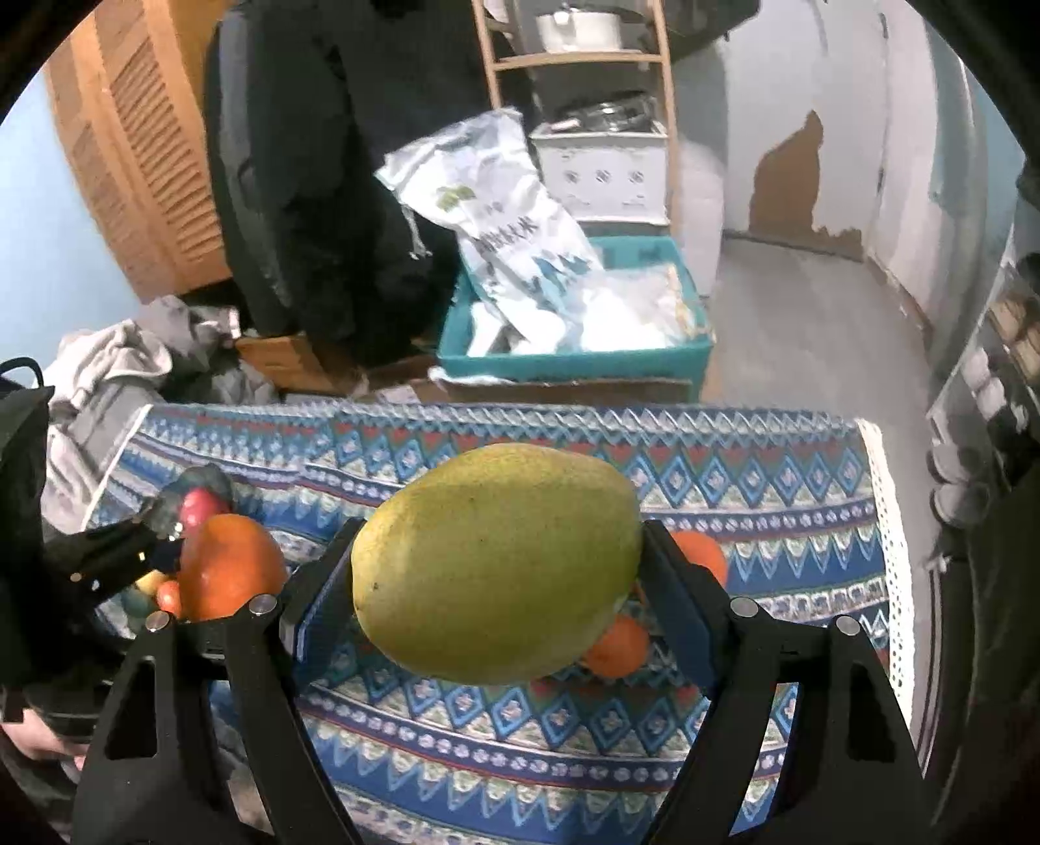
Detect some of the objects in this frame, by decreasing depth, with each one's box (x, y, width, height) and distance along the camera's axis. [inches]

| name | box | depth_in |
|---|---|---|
| white storage box | [530, 124, 139, 102] | 21.7 |
| white plastic bag | [376, 109, 226, 244] | 19.1 |
| white plastic bag | [562, 264, 148, 88] | 18.9 |
| teal plastic bin | [438, 236, 276, 162] | 17.9 |
| red round fruit | [179, 488, 50, 43] | 13.9 |
| orange fruit | [671, 530, 57, 58] | 9.6 |
| orange fruit | [582, 614, 67, 65] | 8.9 |

